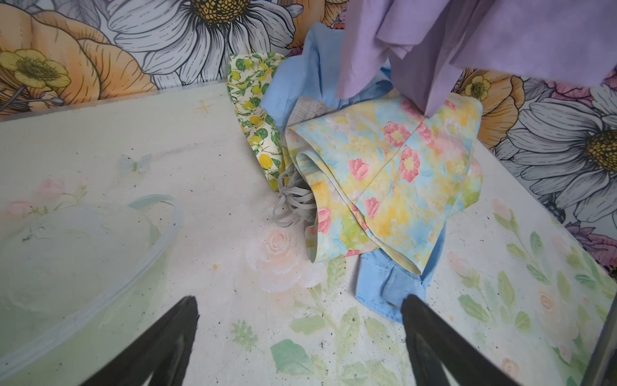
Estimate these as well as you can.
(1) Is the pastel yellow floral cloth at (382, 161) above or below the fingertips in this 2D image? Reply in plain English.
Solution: The pastel yellow floral cloth at (382, 161) appears above the fingertips in the 2D image.
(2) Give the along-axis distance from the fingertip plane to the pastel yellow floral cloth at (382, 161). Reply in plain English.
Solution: Looking down the gripper's axis, the fingertips are behind the pastel yellow floral cloth at (382, 161) by 24.9 cm.
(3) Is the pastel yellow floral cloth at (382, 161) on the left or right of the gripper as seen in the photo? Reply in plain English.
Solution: Relative to the gripper, the pastel yellow floral cloth at (382, 161) is on the right.
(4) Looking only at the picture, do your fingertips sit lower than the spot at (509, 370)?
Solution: No.
